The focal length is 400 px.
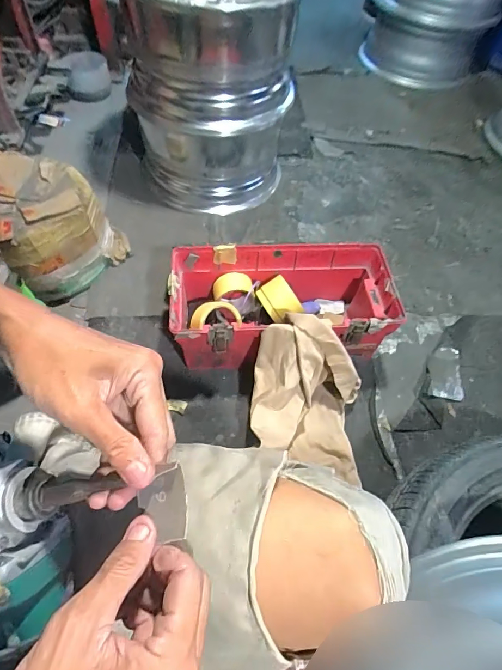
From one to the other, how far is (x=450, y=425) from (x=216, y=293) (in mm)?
538

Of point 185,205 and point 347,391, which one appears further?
point 185,205

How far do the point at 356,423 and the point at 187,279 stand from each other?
45.2cm

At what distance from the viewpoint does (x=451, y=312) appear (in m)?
0.933

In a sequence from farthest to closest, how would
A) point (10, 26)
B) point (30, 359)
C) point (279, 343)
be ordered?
point (10, 26), point (279, 343), point (30, 359)

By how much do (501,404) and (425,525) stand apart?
0.417 meters

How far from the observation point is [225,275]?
32.67 inches

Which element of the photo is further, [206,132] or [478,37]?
[478,37]

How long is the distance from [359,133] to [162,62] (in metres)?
0.719

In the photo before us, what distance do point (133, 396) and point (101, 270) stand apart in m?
0.773

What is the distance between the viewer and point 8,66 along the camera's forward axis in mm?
1257

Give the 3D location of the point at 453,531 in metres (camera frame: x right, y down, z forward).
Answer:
(0.269, 0.261, 0.531)

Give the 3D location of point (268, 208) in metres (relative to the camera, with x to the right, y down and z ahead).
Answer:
(0.049, -0.359, 1.133)

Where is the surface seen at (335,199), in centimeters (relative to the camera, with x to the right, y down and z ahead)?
(24.3, -38.9, 114.4)

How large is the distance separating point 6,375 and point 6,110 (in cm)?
84.5

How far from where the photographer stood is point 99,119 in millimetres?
1396

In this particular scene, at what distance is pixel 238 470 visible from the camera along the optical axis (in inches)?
12.61

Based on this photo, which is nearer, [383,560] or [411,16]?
[383,560]

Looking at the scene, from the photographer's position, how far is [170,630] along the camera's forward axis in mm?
198

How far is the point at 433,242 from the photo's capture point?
1.062 m

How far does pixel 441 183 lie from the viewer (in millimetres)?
1212

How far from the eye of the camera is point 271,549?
0.277m

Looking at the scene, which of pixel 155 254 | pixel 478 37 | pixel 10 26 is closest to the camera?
pixel 155 254
